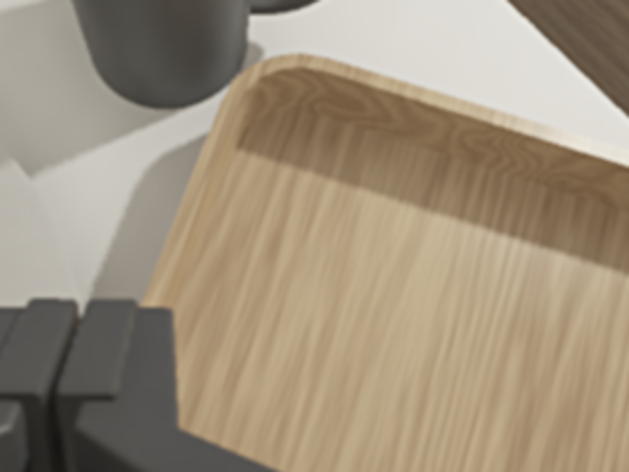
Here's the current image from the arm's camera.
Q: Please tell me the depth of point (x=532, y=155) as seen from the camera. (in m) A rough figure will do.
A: 0.27 m
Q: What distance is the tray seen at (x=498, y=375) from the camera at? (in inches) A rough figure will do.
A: 10 in
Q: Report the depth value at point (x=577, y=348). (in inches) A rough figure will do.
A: 11 in
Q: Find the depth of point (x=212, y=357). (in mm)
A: 255 mm
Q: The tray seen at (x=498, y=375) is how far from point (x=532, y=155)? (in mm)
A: 80 mm
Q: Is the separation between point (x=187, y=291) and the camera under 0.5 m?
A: yes
